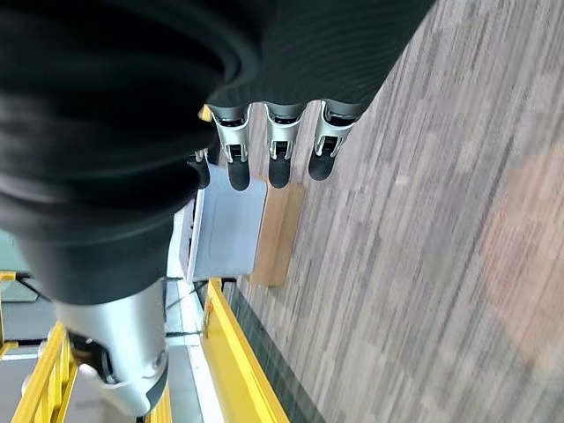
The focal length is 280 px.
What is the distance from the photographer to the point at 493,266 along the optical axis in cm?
49.5

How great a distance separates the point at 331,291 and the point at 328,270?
0.233 feet

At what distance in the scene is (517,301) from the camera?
1.509 feet

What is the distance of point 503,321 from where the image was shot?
47.8cm

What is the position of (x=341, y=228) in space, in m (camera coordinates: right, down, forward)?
(0.233, 0.012, 0.888)

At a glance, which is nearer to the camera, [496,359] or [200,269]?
[496,359]

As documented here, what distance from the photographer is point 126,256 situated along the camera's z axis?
2.43 inches

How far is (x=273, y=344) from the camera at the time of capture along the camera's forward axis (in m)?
1.318

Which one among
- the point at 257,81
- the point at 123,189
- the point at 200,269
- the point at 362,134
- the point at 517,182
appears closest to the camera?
the point at 123,189

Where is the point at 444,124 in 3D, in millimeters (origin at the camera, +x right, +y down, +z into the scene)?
(368, -210, 585)

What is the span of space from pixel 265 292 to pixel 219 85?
1397 mm

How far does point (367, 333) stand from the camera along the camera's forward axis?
770 mm

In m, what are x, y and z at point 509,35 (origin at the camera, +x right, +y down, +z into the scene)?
(0.418, -0.328, 0.474)

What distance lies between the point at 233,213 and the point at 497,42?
80.4 cm

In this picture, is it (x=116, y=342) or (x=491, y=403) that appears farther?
(x=491, y=403)

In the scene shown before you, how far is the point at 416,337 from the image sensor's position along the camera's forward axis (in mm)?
633

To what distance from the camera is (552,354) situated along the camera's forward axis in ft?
1.360

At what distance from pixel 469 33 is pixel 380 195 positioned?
1.218 ft

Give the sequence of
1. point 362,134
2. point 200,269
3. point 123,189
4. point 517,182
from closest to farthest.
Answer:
1. point 123,189
2. point 517,182
3. point 362,134
4. point 200,269

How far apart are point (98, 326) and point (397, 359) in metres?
0.767

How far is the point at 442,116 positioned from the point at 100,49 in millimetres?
705

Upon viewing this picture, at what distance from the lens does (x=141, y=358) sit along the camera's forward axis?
8.0 cm

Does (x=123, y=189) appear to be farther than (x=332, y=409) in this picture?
No
